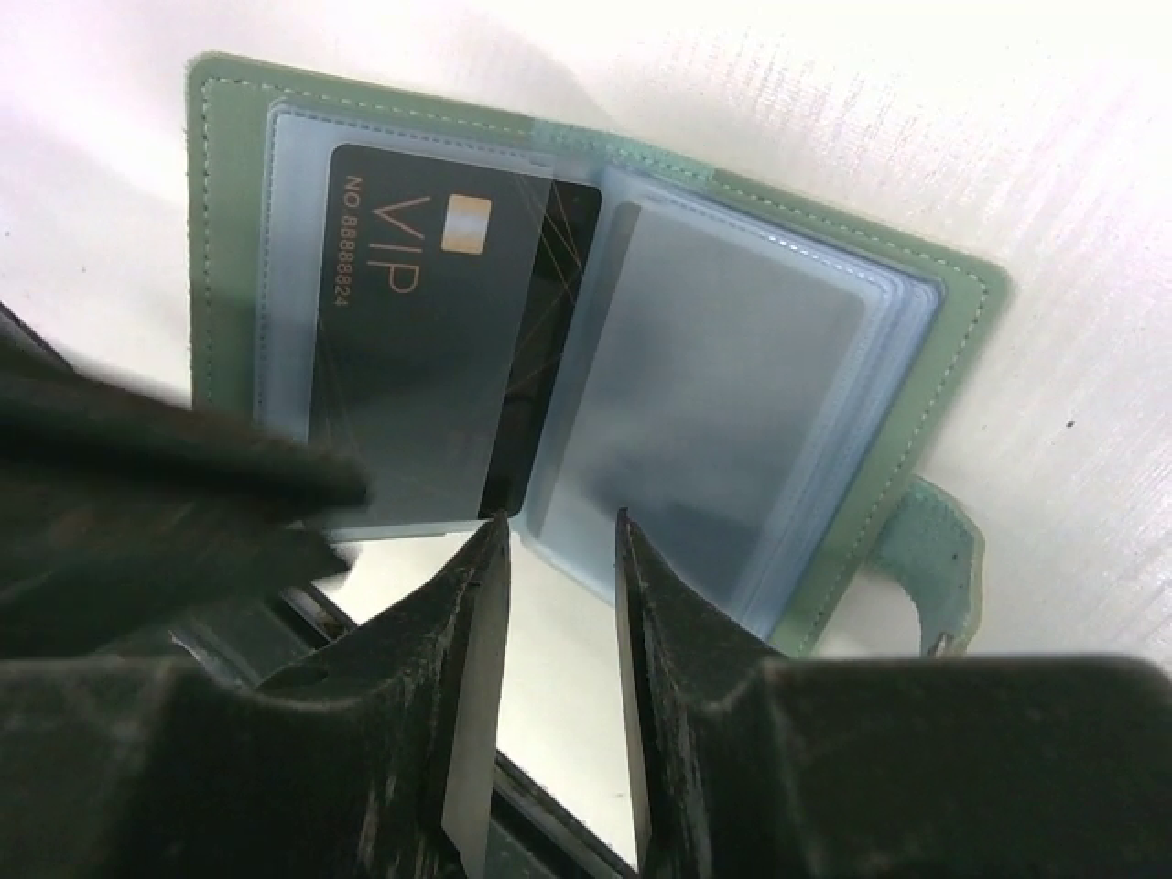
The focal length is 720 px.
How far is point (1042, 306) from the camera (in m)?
0.120
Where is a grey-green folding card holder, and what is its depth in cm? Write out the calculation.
Pixel: (755, 358)
Edges: (192, 263), (918, 451)
Span in the image = √((918 − 192)² + (451 − 263)²) = 750 px
Physical span ≈ 13.4 cm
Distance from the camera = focal length × physical span ÷ span in the image = 720 × 13.4 ÷ 750 = 12.9 cm
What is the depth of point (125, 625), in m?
0.104
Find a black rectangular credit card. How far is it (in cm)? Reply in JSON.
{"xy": [449, 255], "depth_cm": 13.9}
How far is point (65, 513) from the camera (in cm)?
8.6
